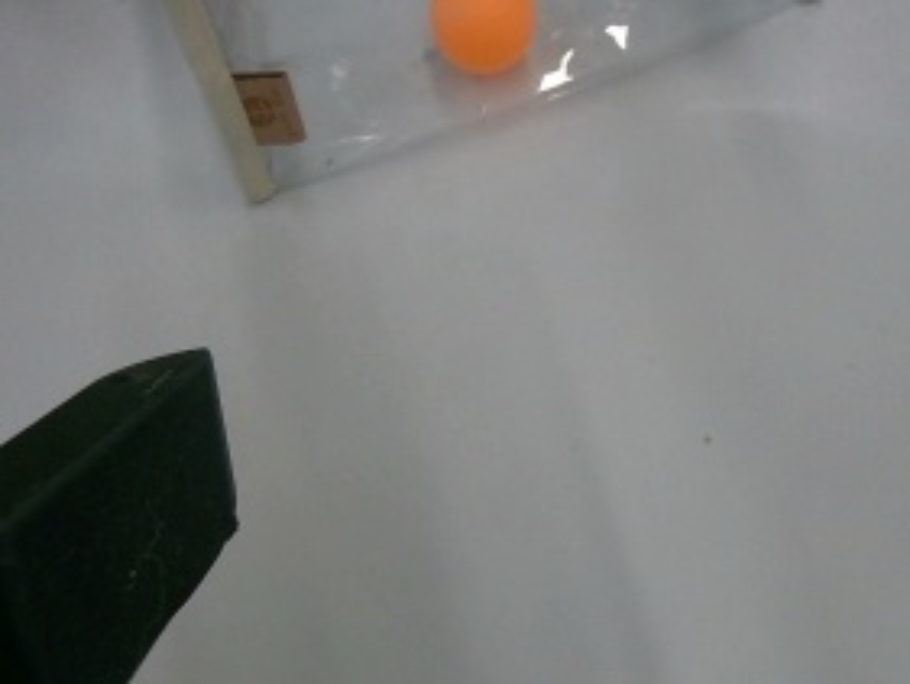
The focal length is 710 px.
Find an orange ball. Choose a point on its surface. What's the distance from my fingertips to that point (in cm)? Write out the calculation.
Where the fingertips would meet: at (582, 426), depth ~ 11.2 cm
Orange ball: at (487, 37), depth ~ 27.1 cm
Forward = object depth - fingertip depth = 27.1 - 11.2 = 15.9 cm
Right of the fingertips ~ -2.4 cm
Down from the fingertips ~ -14.1 cm
Straight-line distance = sqrt(forward**2 + right**2 + down**2) = sqrt(15.9**2 + (-2.4)**2 + (-14.1)**2) = 21.4 cm
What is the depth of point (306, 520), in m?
0.246
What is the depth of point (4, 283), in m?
0.274
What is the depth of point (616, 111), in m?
0.283
